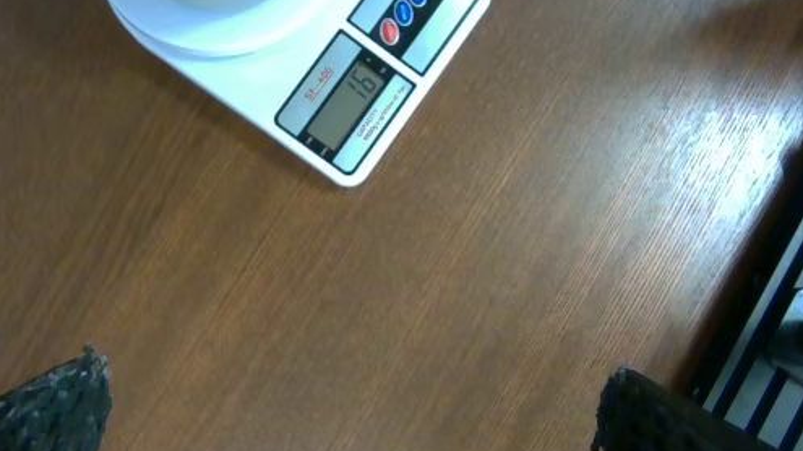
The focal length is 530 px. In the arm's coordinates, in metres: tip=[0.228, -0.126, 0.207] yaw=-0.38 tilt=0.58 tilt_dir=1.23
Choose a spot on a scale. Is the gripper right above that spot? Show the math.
Scale: pixel (323, 60)
Where the gripper would land: (370, 308)
Offset right in the picture: about -0.029 m
Offset up in the picture: about 0.142 m
Picture right, in the arm's axes = (cos(yaw), sin(yaw)) = (cos(-0.38), sin(-0.38)) = (0.929, -0.371)
Picture up, in the arm's axes = (-sin(yaw), cos(yaw)) = (0.371, 0.929)
Move = offset right * picture right + offset up * picture up = -0.029 * (0.929, -0.371) + 0.142 * (0.371, 0.929) = (0.026, 0.143) m
Target = tip + move = (0.228, -0.126) + (0.026, 0.143) = (0.254, 0.017) m
Length of the move = sqrt(0.026^2 + 0.143^2) = 0.145 m
Lined up (within 0.02 m)? 0.145 >= 0.02, so no
